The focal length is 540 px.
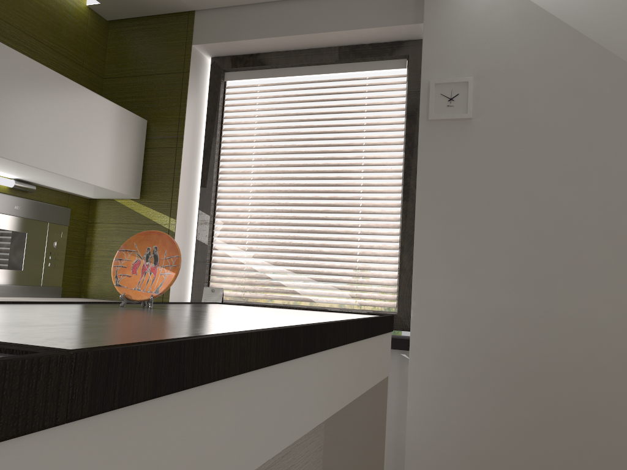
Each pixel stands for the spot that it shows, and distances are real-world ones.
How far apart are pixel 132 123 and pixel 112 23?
731 mm

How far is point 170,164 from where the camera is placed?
288 centimetres

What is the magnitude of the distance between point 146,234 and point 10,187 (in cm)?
151

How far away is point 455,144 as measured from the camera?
7.62 ft

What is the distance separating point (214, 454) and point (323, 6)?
2509mm

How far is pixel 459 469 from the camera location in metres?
2.16

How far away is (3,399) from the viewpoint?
0.36m

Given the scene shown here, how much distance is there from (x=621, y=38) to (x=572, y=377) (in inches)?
53.3

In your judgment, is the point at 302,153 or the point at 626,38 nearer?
the point at 626,38

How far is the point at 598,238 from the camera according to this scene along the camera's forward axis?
2.11m

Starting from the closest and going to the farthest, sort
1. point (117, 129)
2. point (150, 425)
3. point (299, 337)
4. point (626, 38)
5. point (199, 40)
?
1. point (150, 425)
2. point (299, 337)
3. point (626, 38)
4. point (117, 129)
5. point (199, 40)

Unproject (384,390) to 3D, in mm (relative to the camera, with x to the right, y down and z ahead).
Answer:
(231, 505, 1759)

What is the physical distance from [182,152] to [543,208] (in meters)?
1.79

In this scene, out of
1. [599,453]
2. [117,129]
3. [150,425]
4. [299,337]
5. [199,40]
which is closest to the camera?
[150,425]

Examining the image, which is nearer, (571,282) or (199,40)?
(571,282)

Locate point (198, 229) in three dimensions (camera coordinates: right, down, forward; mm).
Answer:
(-626, -28, 2961)

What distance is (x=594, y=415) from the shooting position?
6.69 ft

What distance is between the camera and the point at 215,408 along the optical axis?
650 mm

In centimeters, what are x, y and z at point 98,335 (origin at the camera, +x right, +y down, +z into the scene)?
(-24, 11, 61)

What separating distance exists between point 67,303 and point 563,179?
186cm

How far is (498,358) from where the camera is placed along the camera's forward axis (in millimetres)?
2167

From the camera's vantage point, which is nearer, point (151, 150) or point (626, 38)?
point (626, 38)

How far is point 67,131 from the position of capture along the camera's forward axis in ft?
7.85
